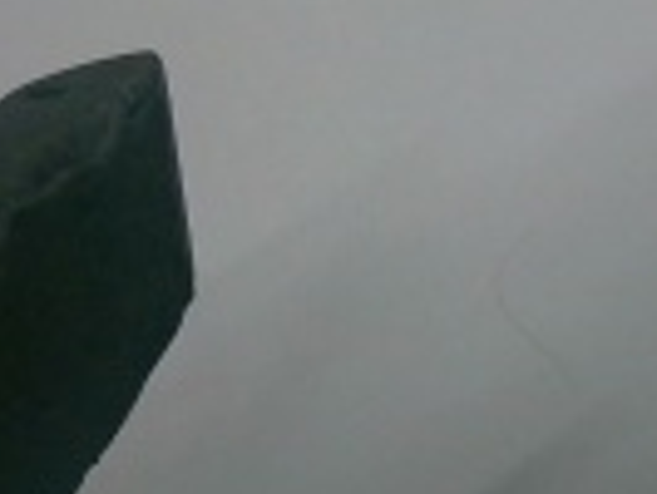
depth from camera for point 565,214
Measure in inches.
5.7 inches.
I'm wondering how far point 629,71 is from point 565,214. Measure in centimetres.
2.7 centimetres.
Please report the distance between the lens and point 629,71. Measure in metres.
0.154 metres.
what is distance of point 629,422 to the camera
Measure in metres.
0.126 metres.
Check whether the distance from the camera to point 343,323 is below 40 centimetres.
Yes.
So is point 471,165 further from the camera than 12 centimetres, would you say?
Yes.
